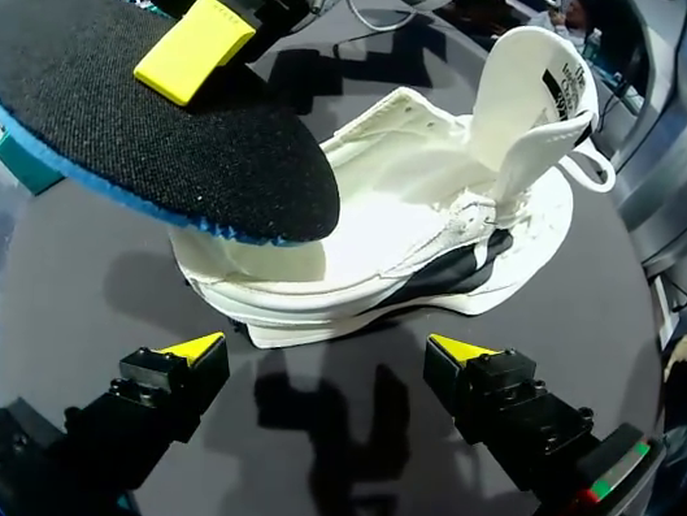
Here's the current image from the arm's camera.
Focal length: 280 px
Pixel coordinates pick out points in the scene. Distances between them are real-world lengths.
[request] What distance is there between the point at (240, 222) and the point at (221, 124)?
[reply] 3.4 centimetres
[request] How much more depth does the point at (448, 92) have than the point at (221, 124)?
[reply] 22.9 centimetres
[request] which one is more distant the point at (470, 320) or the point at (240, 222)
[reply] the point at (470, 320)
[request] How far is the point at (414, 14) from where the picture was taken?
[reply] 46.4 centimetres
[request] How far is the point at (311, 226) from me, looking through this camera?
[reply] 8.9 centimetres
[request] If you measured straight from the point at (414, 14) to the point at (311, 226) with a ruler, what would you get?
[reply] 72.2 centimetres
